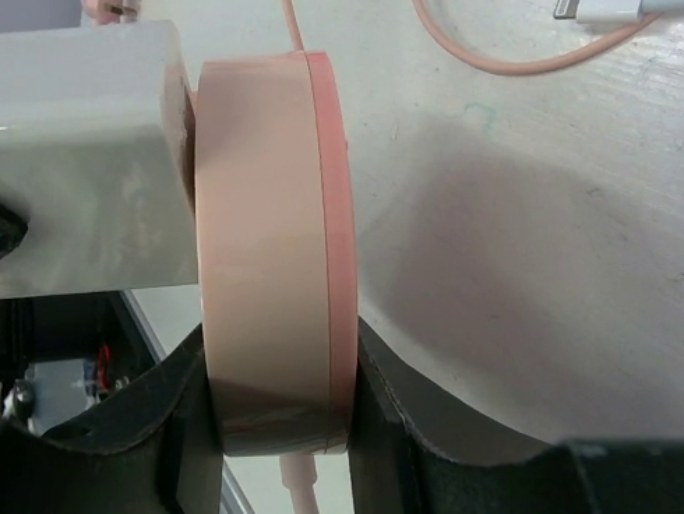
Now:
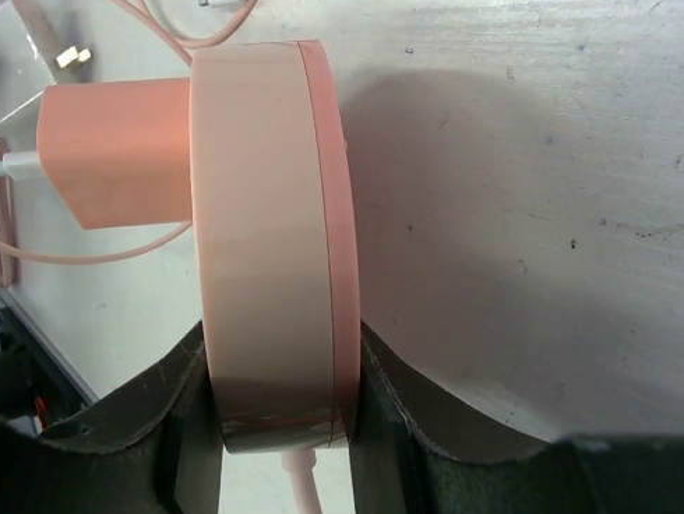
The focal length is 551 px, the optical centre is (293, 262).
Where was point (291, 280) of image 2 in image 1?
moved
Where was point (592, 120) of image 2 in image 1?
out of view
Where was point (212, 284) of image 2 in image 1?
moved
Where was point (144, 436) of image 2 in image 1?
on the gripper
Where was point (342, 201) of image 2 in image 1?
moved
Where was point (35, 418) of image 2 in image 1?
[94, 363]
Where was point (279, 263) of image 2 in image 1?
moved
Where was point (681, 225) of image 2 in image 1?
out of view
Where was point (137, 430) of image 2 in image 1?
on the gripper
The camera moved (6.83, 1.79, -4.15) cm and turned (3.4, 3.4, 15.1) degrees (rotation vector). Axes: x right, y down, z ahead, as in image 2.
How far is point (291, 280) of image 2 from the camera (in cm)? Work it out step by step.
Match in image 1: it moved, so can't triangulate
Depth ≈ 9.5 cm
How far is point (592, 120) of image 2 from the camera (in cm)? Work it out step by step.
Match in image 1: out of view, so can't triangulate
Depth ≈ 11.6 cm
